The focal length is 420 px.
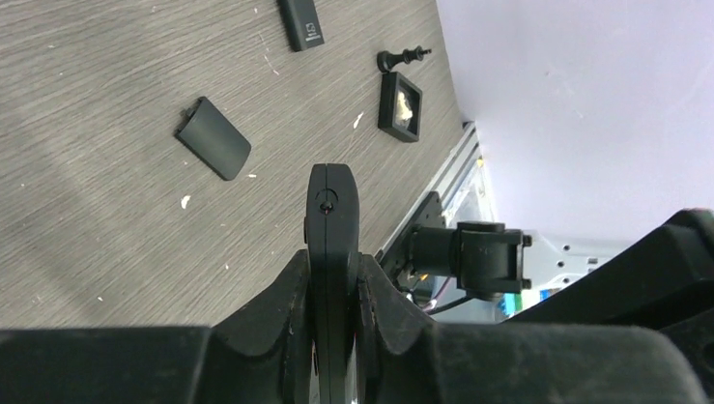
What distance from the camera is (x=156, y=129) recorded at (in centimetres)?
27.4

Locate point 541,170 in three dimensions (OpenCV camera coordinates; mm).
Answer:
(323, -55, 744)

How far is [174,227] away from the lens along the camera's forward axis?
0.286 meters

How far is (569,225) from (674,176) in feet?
0.584

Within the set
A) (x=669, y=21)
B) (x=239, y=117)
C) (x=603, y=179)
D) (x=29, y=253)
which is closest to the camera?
(x=29, y=253)

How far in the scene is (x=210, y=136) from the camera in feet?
0.994

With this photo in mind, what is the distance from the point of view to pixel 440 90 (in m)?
0.648

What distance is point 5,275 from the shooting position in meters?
0.207

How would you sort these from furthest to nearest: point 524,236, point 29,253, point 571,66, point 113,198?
1. point 571,66
2. point 524,236
3. point 113,198
4. point 29,253

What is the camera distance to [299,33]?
372 millimetres

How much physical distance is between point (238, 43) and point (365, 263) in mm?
270

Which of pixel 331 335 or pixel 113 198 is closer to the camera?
pixel 331 335

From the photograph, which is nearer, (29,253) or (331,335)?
(331,335)

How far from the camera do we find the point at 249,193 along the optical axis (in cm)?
34.1

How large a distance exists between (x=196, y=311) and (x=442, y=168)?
0.454m

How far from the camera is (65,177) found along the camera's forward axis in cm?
23.0

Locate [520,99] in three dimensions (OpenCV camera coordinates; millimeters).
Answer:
(266, -168, 692)

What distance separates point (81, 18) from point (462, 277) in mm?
430

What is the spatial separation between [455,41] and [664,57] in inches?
11.12

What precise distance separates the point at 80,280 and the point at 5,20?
0.474 feet

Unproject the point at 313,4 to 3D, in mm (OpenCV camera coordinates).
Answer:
(-41, -183, 385)

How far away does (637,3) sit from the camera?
0.555 meters

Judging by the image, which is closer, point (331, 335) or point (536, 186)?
point (331, 335)
